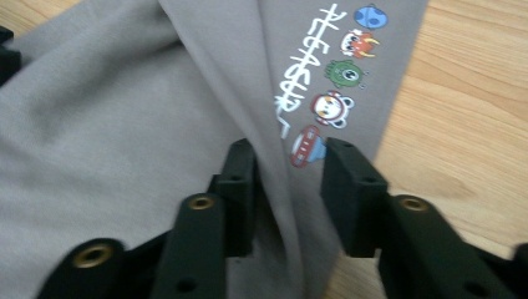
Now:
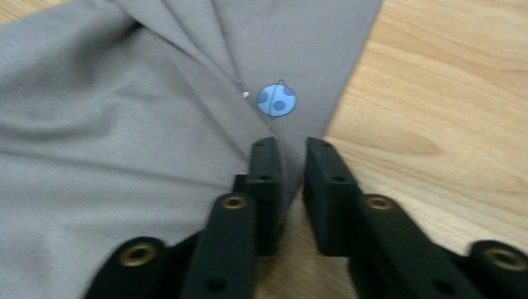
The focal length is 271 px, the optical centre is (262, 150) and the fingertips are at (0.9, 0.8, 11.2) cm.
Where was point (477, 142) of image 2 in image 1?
[511, 183]
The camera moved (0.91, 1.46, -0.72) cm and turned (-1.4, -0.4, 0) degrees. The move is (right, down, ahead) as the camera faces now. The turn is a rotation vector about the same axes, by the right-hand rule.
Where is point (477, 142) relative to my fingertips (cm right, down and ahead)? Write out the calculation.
Same point in image 1: (511, 183)
Lens distortion: small
Without the rotation = (511, 183) rotated by (1.4, 0.4, 0) degrees = (514, 176)
Shift in x = 514 - 477 = 37 px
Pixels from centre = 514 - 262 = 252 px
Depth = (focal length × move right - pixels from centre × move ahead) / shift = (271 × 0.91 - 252 × (-0.72)) / 37 = (246.61 - (-181.44)) / 37 = 428.05 / 37 = 11.6 cm
Right of the camera = (x - centre x) × depth / focal length = (477 - 262) × 11.6 / 271 = 9.2 cm
Down from the camera = (y - centre y) × depth / focal length = (142 - 150) × 11.6 / 271 = -0.3 cm
Offset = (right, down, depth) - fingertips = (9.2, -0.3, 11.6) - (0.9, 0.8, 11.2) = (8.3, -1.1, 0.4) cm
Between the fingers? no
